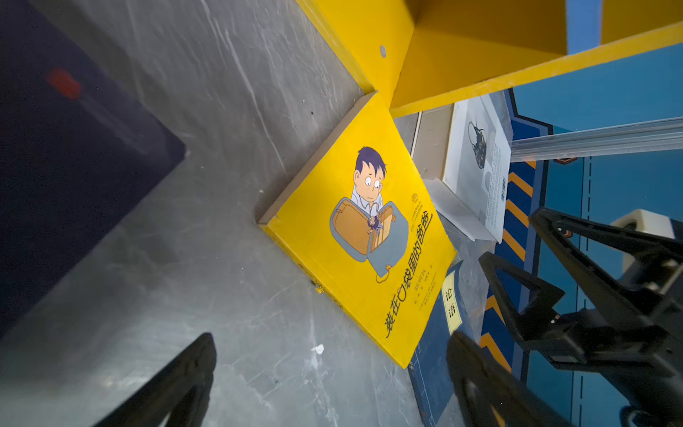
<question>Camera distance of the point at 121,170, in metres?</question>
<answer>0.087 metres.</answer>
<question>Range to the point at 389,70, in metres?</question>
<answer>0.225 metres.</answer>
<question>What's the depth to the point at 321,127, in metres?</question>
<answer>0.186 metres.</answer>
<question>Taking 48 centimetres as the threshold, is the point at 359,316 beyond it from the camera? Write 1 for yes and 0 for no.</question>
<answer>0</answer>
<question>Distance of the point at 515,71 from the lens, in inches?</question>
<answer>6.1 inches.</answer>
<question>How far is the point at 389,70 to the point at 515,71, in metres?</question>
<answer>0.103 metres.</answer>
